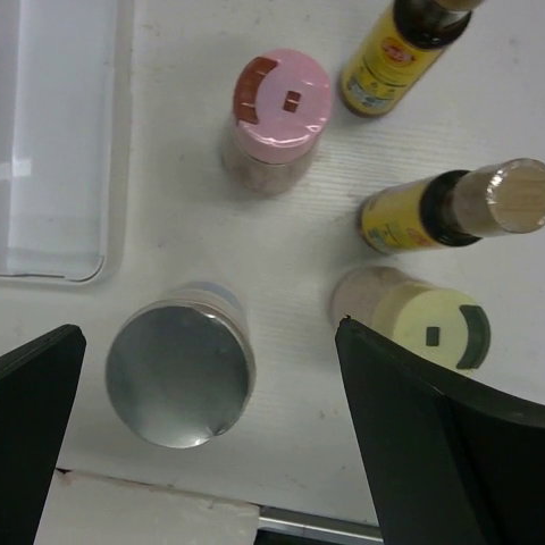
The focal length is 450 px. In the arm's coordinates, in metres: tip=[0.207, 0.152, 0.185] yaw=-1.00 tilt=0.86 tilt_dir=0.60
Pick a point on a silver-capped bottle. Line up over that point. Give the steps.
Silver-capped bottle: at (182, 363)
Where the gripper would land: (212, 327)
Gap right in the image ≈ -0.012 m
Gap up in the image ≈ -0.014 m
Image right, in the arm's axes = (cos(yaw), sin(yaw)) = (cos(-1.00), sin(-1.00)) = (0.540, -0.841)
Image up, in the arm's axes = (-sin(yaw), cos(yaw)) = (0.841, 0.540)
Move = gap right × image right + gap up × image up = -0.012 × (0.540, -0.841) + (-0.014) × (0.841, 0.540) = (-0.018, 0.003) m
New position = tip + move = (0.207, 0.152) + (-0.018, 0.003) = (0.189, 0.155) m
Distance to move = √((-0.018)² + 0.003²) = 0.018 m
Lined up before moving (within 0.02 m)? 0.018 < 0.02, so yes
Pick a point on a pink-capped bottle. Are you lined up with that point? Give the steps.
Pink-capped bottle: at (281, 108)
Where the gripper would land: (212, 327)
Gap right in the image ≈ 0.031 m
Gap up in the image ≈ 0.096 m
Image right, in the arm's axes = (cos(yaw), sin(yaw)) = (cos(-1.00), sin(-1.00)) = (0.540, -0.841)
Image up, in the arm's axes = (-sin(yaw), cos(yaw)) = (0.841, 0.540)
Move = gap right × image right + gap up × image up = 0.031 × (0.540, -0.841) + 0.096 × (0.841, 0.540) = (0.097, 0.026) m
New position = tip + move = (0.207, 0.152) + (0.097, 0.026) = (0.304, 0.178) m
Distance to move = √(0.097² + 0.026²) = 0.100 m
Lined up (within 0.02 m)? 0.100 ≥ 0.02, so no
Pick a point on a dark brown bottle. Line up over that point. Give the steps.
Dark brown bottle: at (402, 58)
Where the gripper would land: (212, 327)
Gap right in the image ≈ 0.093 m
Gap up in the image ≈ 0.127 m
Image right, in the arm's axes = (cos(yaw), sin(yaw)) = (cos(-1.00), sin(-1.00)) = (0.540, -0.841)
Image up, in the arm's axes = (-sin(yaw), cos(yaw)) = (0.841, 0.540)
Move = gap right × image right + gap up × image up = 0.093 × (0.540, -0.841) + 0.127 × (0.841, 0.540) = (0.157, -0.010) m
New position = tip + move = (0.207, 0.152) + (0.157, -0.010) = (0.364, 0.142) m
Distance to move = √(0.157² + (-0.010)²) = 0.157 m
Lined up before moving (within 0.02 m)? 0.157 ≥ 0.02, so no
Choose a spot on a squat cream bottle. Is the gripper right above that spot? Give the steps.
Squat cream bottle: at (420, 319)
Where the gripper would land: (212, 327)
Gap right in the image ≈ 0.095 m
Gap up in the image ≈ -0.004 m
Image right, in the arm's axes = (cos(yaw), sin(yaw)) = (cos(-1.00), sin(-1.00)) = (0.540, -0.841)
Image up, in the arm's axes = (-sin(yaw), cos(yaw)) = (0.841, 0.540)
Move = gap right × image right + gap up × image up = 0.095 × (0.540, -0.841) + (-0.004) × (0.841, 0.540) = (0.048, -0.082) m
New position = tip + move = (0.207, 0.152) + (0.048, -0.082) = (0.255, 0.070) m
Distance to move = √(0.048² + (-0.082)²) = 0.095 m
Lined up (within 0.02 m)? 0.095 ≥ 0.02, so no
